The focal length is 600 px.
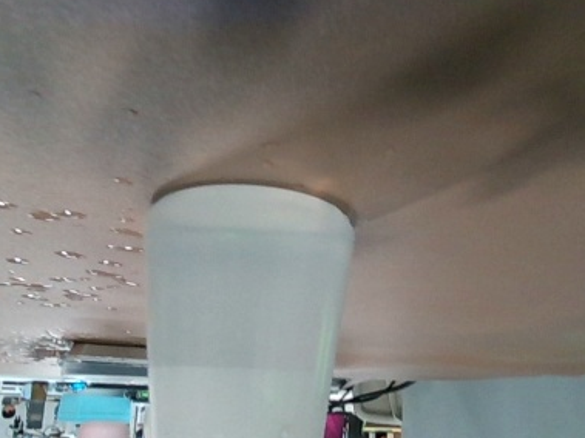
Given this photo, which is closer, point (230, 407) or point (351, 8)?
point (351, 8)

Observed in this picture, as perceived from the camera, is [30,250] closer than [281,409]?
No

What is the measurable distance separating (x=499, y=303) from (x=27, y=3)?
12.16 inches

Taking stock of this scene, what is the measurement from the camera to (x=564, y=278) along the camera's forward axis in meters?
0.28

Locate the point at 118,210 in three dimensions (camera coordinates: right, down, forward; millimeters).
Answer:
(-60, -3, 208)

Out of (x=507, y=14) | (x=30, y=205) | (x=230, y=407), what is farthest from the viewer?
(x=30, y=205)

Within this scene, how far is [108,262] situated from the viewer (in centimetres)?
28.5

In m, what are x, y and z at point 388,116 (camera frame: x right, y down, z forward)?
(0.022, -0.023, 0.135)

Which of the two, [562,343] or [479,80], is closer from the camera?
[479,80]

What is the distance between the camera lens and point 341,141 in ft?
0.49

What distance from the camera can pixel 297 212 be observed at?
178 mm

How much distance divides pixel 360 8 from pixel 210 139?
0.06 meters

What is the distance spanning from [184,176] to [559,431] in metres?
1.64

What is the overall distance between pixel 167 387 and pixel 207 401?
0.02 meters

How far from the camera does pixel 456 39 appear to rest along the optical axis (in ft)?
0.35

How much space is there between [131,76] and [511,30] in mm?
73

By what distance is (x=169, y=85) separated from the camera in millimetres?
126

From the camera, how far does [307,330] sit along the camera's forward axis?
0.18m

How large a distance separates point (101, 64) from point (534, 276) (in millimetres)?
227

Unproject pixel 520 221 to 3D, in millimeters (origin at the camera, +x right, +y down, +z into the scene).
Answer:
(78, 1, 201)

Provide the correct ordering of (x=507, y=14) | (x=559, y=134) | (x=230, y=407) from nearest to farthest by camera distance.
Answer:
(x=507, y=14) → (x=559, y=134) → (x=230, y=407)

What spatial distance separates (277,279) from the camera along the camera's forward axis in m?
0.17

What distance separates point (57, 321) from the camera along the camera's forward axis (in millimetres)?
502
